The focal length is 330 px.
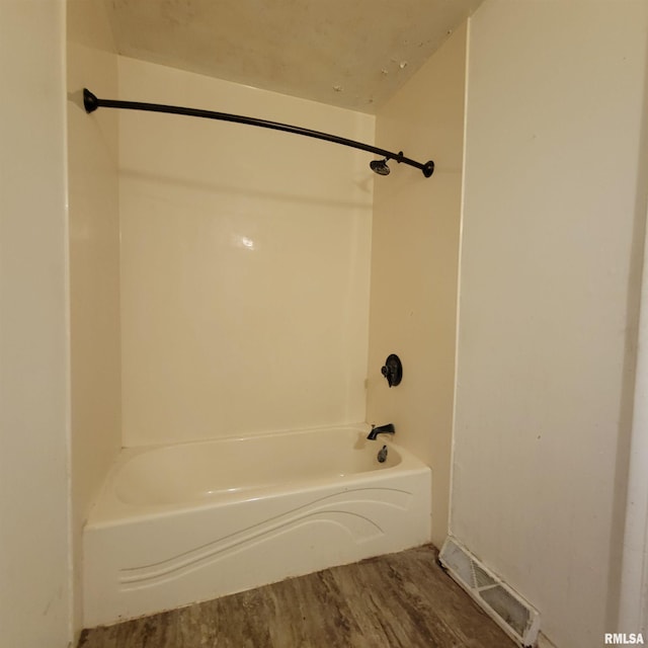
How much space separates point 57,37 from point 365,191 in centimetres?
150

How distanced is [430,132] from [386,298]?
0.82m

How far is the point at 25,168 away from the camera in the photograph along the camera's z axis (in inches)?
28.2

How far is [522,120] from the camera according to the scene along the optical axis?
107 centimetres

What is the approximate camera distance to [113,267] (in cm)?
147

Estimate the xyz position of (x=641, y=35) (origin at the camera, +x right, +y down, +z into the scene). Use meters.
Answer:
(0.75, -0.68, 0.77)

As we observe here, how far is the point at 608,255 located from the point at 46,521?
1.56m

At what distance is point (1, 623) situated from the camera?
2.06 ft

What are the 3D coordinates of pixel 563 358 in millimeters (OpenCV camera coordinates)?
(689, 101, 942)

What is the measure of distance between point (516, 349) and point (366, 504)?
85 centimetres

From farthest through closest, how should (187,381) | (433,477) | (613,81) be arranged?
(187,381), (433,477), (613,81)

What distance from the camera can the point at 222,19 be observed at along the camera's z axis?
1323 millimetres

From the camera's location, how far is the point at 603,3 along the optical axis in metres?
0.84

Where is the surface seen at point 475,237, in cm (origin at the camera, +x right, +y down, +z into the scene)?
(58, -33, 126)

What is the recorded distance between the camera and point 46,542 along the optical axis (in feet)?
2.64

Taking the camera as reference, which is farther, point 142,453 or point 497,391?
point 142,453

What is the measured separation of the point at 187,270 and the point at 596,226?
5.43ft

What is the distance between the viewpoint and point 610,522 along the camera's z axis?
83cm

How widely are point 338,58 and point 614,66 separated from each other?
3.70 feet

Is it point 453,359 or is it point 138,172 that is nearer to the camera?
point 453,359

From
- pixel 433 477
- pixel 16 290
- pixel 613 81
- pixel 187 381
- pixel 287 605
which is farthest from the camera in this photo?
pixel 187 381

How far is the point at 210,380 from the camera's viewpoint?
5.79 feet
